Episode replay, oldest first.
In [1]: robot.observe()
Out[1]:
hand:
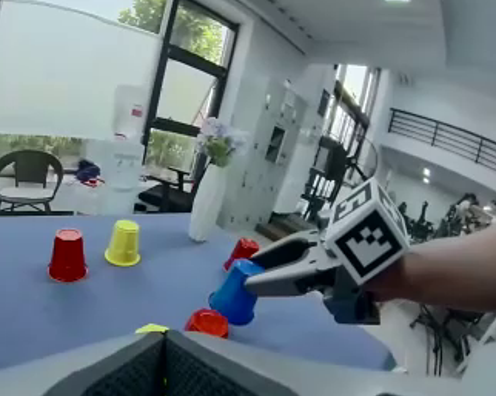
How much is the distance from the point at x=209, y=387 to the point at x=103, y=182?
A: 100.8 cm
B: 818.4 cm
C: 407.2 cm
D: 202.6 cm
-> D
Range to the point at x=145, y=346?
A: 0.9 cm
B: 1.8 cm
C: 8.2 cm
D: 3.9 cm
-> C
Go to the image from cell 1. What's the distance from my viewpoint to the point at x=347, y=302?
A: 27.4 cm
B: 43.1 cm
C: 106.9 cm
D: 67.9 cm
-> A
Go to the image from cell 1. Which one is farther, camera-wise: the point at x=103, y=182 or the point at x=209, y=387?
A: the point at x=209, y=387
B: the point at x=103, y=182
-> B
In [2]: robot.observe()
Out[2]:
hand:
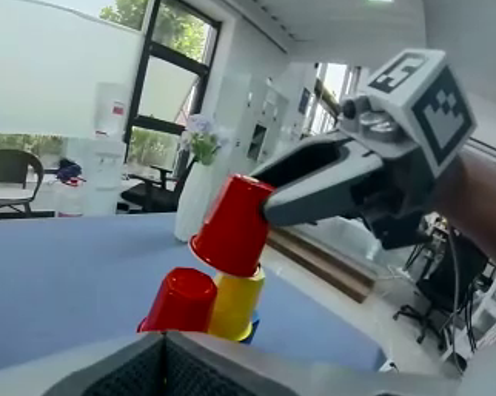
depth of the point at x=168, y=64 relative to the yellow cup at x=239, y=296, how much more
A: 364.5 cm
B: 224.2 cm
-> B
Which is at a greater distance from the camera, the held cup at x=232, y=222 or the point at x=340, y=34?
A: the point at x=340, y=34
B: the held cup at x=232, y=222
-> A
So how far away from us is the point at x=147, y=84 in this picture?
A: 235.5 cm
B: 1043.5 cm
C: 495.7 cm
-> A
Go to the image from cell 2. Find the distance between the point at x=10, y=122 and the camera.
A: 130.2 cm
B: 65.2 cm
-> A
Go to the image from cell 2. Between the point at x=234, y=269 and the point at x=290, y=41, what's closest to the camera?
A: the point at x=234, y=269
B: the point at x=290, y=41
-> A
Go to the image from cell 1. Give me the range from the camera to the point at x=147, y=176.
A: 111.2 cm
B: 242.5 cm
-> B
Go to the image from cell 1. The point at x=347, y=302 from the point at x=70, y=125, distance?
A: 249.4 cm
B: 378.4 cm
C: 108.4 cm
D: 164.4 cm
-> A
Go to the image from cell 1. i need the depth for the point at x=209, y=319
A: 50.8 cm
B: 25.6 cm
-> B
